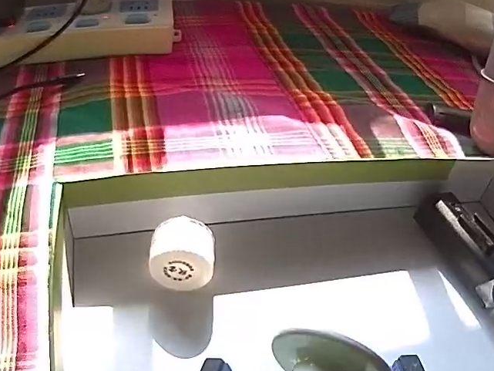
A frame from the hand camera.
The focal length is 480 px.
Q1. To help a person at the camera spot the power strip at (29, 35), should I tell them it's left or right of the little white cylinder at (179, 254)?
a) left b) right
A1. a)

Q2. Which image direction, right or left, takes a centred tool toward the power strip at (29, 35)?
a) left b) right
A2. a)

